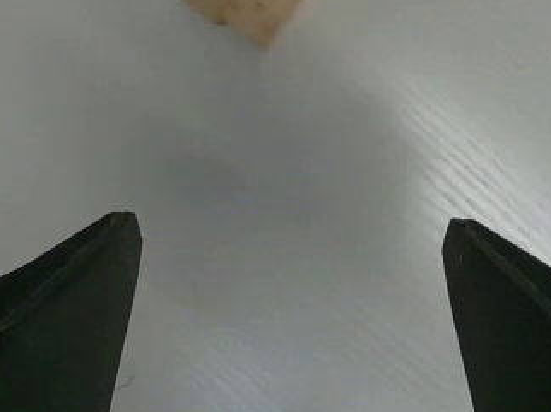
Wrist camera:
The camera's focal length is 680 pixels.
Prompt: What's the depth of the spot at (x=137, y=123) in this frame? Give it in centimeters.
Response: 32.6 cm

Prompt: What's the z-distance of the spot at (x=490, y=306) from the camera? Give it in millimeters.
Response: 116 mm

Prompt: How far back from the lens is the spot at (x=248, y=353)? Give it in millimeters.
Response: 331 mm

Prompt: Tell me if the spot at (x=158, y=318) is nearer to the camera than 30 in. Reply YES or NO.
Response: YES

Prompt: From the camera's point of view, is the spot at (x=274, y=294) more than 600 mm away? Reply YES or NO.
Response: NO

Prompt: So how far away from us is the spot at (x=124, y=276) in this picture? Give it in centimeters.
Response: 14.3 cm

